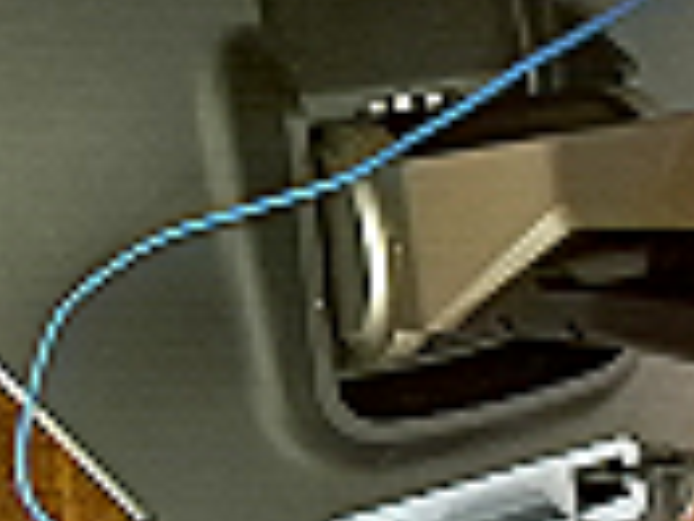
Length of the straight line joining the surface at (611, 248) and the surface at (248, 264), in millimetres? About 175mm
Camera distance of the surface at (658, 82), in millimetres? About 490mm
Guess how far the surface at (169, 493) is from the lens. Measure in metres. About 0.371m
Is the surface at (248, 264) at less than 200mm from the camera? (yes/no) No
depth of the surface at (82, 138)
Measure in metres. About 0.353m
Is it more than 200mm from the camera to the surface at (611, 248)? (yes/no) Yes
